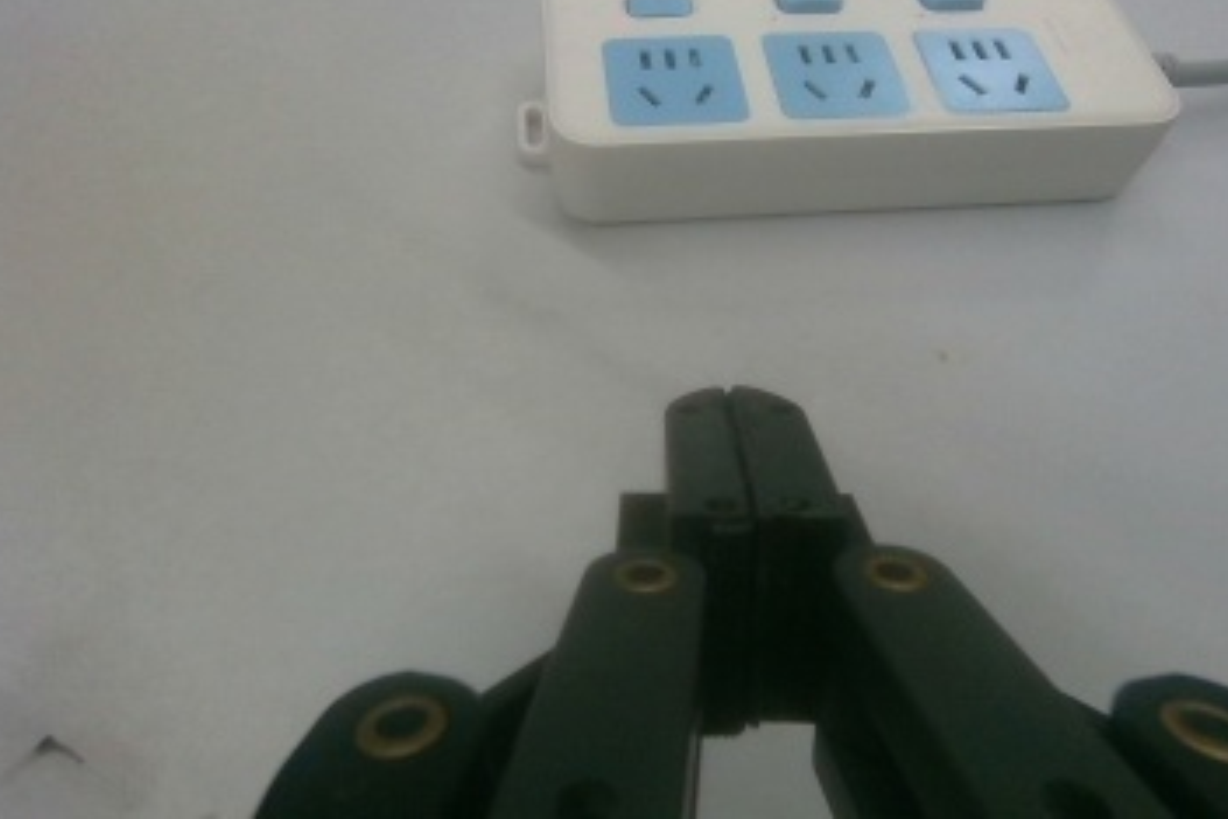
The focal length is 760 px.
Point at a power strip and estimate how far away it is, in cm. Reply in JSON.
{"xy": [848, 85], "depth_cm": 19.4}
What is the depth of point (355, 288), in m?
0.192
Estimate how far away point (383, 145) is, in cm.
21.7
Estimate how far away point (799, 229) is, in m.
0.209
